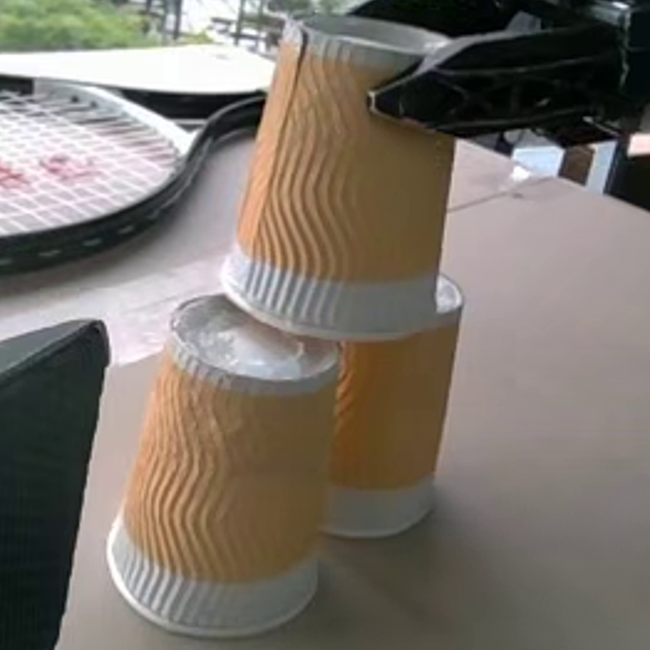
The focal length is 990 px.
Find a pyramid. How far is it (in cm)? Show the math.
Location: (306, 363)
Edge pixels: (238, 634), (412, 28)
Size in pixels = sqrt((412 - 238)^2 + (634 - 28)^2) = 630 px
Physical size: about 19.0 cm
Depth = focal length * physical size / size in pixels = 990 * 19.0 / 630 = 29.9 cm
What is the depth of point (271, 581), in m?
0.295
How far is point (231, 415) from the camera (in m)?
0.276
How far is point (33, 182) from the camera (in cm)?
54.8
